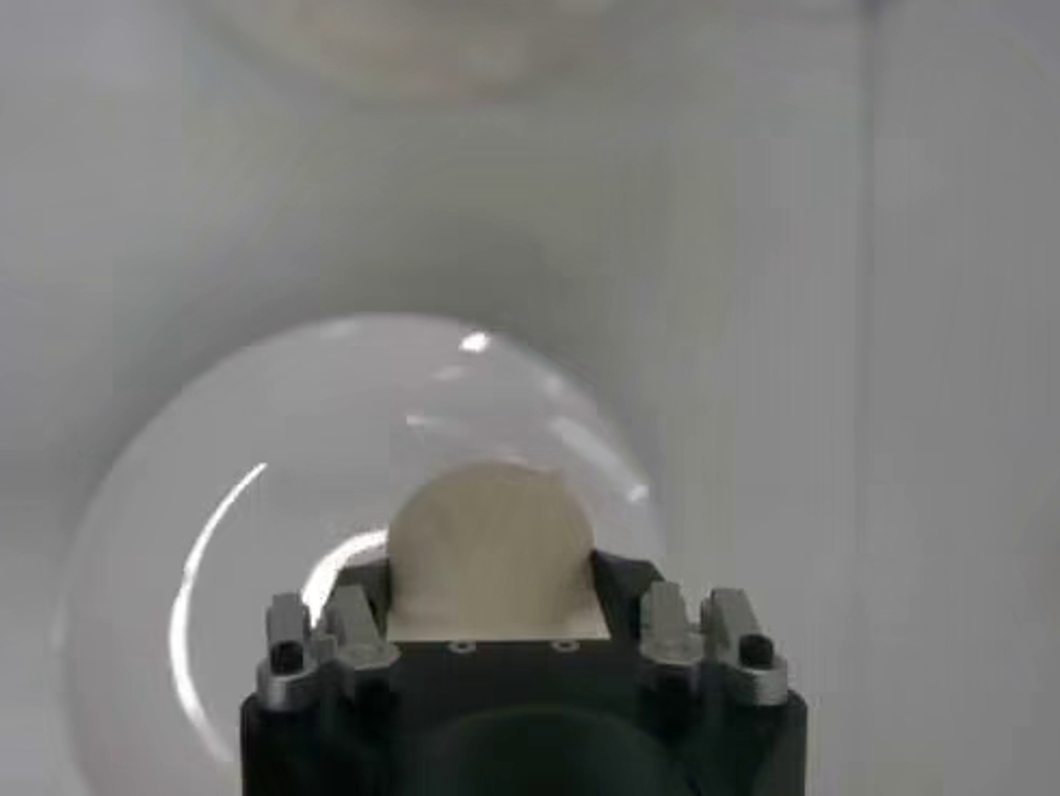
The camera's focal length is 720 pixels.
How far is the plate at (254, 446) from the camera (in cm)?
35.1
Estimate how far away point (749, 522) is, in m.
0.45
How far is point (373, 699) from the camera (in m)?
0.15
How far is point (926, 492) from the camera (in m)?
0.48
